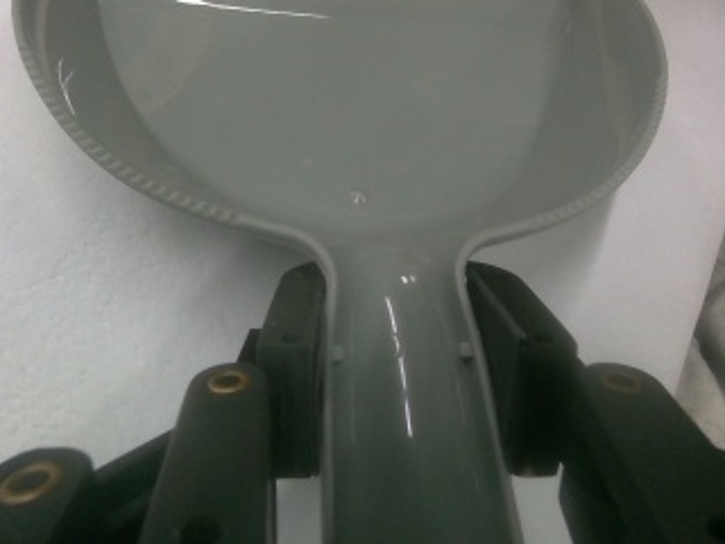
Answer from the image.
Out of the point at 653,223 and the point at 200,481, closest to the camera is the point at 200,481.
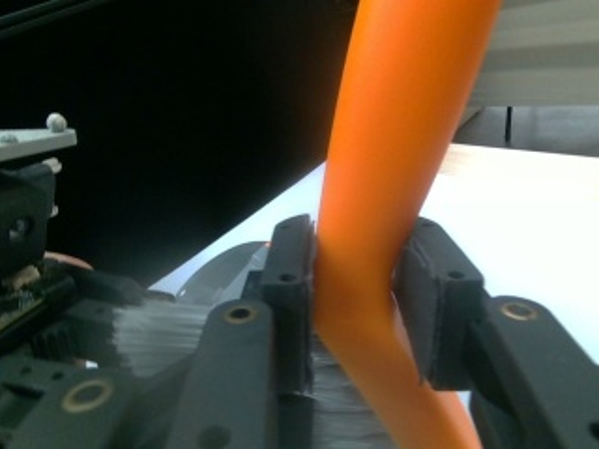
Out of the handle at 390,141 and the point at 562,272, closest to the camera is the handle at 390,141.
